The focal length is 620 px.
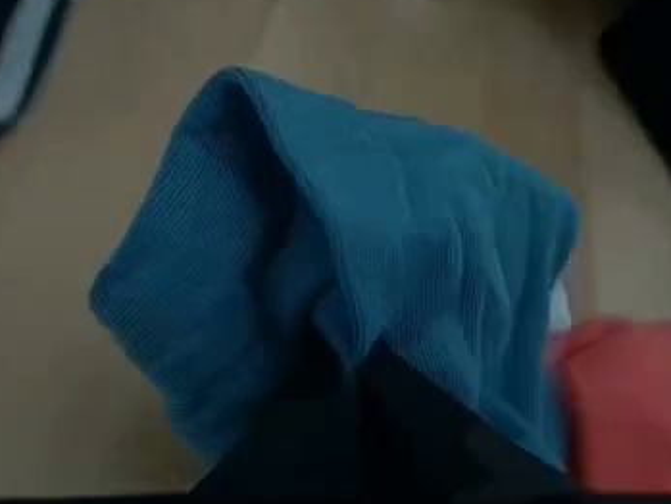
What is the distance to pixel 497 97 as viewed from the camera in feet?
0.83

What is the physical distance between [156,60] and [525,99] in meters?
0.14

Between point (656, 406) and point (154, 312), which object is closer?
point (154, 312)

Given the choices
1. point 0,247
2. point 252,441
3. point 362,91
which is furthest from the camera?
point 362,91

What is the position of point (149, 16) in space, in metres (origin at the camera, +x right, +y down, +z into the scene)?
(-0.068, -0.086, 0.223)

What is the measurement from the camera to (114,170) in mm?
182

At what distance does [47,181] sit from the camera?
173 mm

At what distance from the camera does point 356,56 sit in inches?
9.56

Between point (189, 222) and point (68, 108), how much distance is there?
113 millimetres

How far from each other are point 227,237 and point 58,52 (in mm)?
138

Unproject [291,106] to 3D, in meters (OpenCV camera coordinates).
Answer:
(-0.008, -0.025, 0.109)

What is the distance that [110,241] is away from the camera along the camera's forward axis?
168 mm

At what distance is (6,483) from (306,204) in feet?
0.30

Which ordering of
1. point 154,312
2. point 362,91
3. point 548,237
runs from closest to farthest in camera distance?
1. point 154,312
2. point 548,237
3. point 362,91

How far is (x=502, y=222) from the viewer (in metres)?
0.13

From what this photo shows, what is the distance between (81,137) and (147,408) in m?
0.09

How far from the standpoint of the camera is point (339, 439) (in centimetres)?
7.0

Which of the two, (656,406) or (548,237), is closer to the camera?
(548,237)

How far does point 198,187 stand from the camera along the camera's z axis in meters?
0.10

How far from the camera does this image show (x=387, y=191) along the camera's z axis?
11.1 cm

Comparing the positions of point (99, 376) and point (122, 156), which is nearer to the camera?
point (99, 376)

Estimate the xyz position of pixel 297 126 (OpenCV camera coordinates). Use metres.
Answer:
(-0.007, -0.022, 0.107)

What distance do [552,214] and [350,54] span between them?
0.14m
